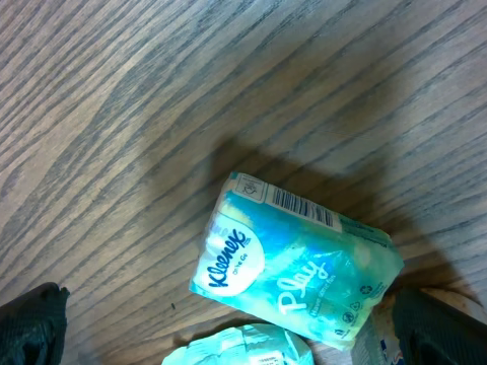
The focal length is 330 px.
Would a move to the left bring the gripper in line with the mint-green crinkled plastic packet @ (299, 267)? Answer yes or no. No.
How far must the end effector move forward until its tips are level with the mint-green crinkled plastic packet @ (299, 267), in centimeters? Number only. 3.1
